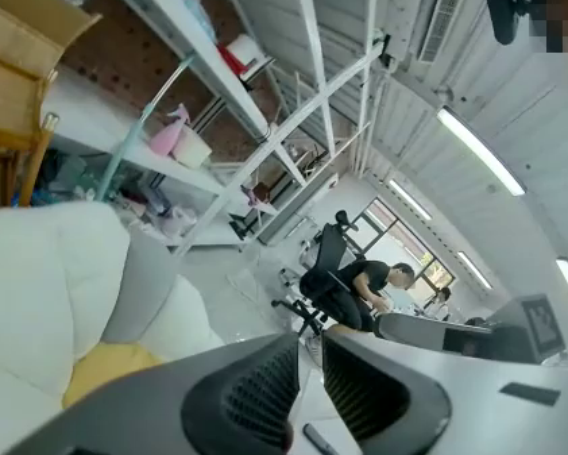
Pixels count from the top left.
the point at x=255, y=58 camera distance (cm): 91.6
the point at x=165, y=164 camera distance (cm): 76.4
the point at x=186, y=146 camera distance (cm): 83.4
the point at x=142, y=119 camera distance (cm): 55.3
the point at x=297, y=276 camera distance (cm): 268.1
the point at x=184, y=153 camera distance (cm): 84.3
